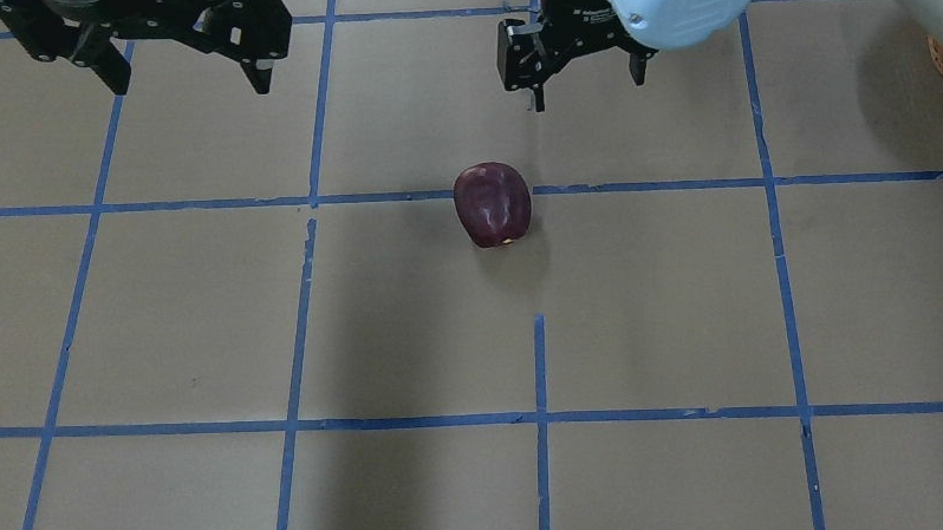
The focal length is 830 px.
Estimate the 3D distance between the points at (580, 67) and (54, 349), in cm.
63.1
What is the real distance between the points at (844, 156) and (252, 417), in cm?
66.1
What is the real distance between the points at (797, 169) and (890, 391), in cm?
24.1
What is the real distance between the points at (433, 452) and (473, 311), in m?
0.142
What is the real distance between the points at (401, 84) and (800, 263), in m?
0.478
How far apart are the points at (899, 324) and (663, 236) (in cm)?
24.1
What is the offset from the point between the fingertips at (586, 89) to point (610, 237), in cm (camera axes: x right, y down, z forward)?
3.5, 13.8, 12.5
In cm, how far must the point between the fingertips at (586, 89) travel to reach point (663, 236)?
20.4
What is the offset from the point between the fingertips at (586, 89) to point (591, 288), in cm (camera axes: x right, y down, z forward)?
1.3, 18.8, 10.1
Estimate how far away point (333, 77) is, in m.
0.957
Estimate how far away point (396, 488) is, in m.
0.767
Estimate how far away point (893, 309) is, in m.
0.809
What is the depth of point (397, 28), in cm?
98.4
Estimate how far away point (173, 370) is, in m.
0.826
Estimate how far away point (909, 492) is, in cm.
74.2
